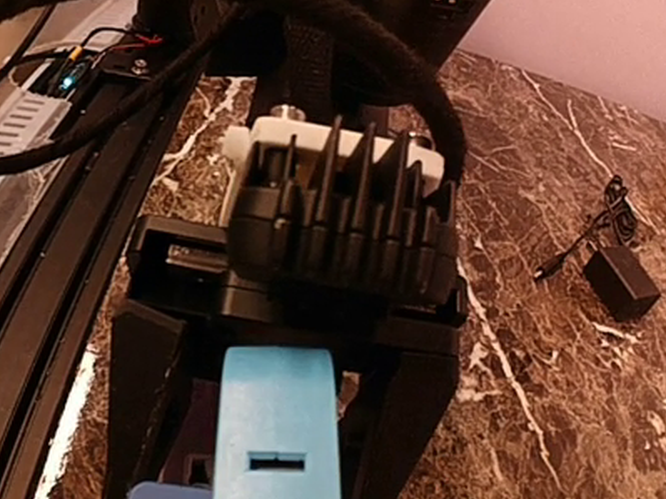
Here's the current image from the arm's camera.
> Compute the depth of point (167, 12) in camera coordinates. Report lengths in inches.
17.0
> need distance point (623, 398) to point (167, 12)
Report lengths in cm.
44.1
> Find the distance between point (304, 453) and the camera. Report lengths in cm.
7.3
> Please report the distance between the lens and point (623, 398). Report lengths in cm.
31.5
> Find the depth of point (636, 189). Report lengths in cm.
52.3
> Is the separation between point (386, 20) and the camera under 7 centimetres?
no
